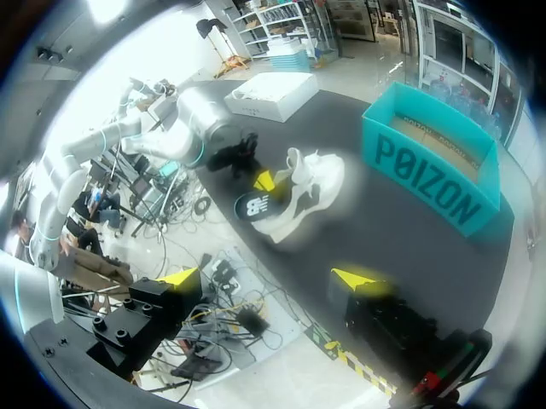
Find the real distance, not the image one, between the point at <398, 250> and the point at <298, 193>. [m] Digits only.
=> 0.274
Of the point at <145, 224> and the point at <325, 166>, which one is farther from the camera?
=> point at <145, 224>
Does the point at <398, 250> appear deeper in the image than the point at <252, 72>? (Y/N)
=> N
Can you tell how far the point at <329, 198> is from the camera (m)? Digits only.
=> 0.427
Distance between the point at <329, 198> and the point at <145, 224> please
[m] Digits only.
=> 2.390
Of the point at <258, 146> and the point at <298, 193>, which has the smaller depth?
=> point at <298, 193>
